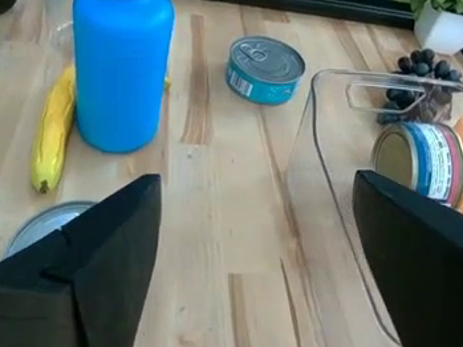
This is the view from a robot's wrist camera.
the tin can at x=264, y=70 width (real)	78 millimeters.
distance from camera to the blue bottle	292 millimeters.
line length the tin can at x=264, y=70 to the blue bottle at x=124, y=13	203 millimeters.
